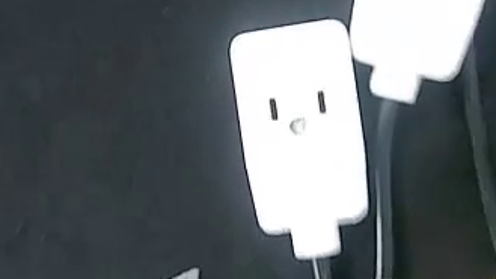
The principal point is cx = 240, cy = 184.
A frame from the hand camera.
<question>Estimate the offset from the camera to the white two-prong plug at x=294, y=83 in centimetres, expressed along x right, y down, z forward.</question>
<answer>(1.3, -2.5, 16.9)</answer>
